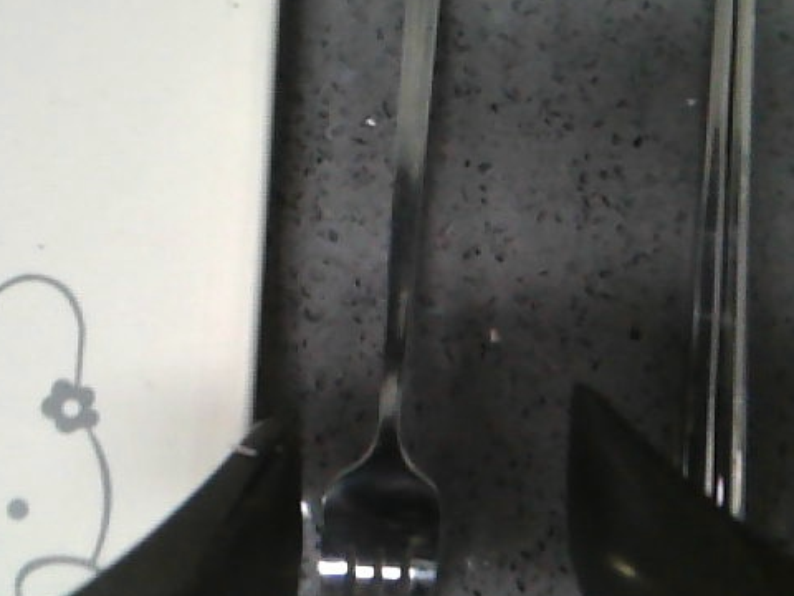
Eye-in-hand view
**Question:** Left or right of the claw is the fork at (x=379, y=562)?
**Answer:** Left.

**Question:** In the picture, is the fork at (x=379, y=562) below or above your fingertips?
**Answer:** Below.

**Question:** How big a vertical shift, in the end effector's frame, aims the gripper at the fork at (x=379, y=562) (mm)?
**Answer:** Down: 44mm.

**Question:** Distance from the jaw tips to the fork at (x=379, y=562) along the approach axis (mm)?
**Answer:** 33mm.

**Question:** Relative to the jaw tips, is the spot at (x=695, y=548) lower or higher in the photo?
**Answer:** Lower.

